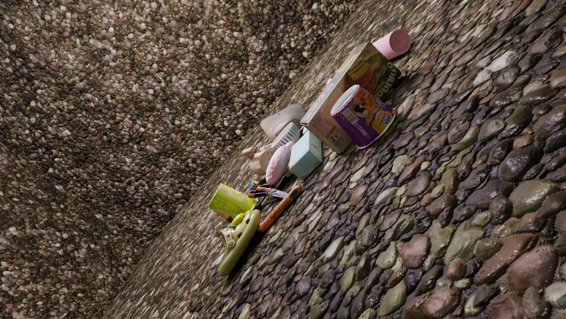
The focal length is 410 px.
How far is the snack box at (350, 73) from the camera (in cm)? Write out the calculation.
Endpoints: (382, 54), (320, 139)
Actual span ≈ 24.5 cm
Span in the image = √((382 - 320)² + (139 - 54)²) = 105 px
Distance = focal length × actual span / span in the image = 410 × 24.5 / 105 = 95.7 cm
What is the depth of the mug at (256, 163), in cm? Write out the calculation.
Endpoints: (241, 152), (273, 152)
Actual span ≈ 11.2 cm
Span in the image = 273 - 241 = 32 px
Distance = focal length × actual span / span in the image = 410 × 11.2 / 32 = 143.5 cm
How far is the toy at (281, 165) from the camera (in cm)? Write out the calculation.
Endpoints: (288, 142), (270, 184)
Actual span ≈ 13.7 cm
Span in the image = √((288 - 270)² + (184 - 142)²) = 46 px
Distance = focal length × actual span / span in the image = 410 × 13.7 / 46 = 122.1 cm
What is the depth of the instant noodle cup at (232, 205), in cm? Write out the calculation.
Endpoints: (215, 191), (252, 209)
Actual span ≈ 12.4 cm
Span in the image = √((252 - 215)² + (209 - 191)²) = 41 px
Distance = focal length × actual span / span in the image = 410 × 12.4 / 41 = 124.0 cm
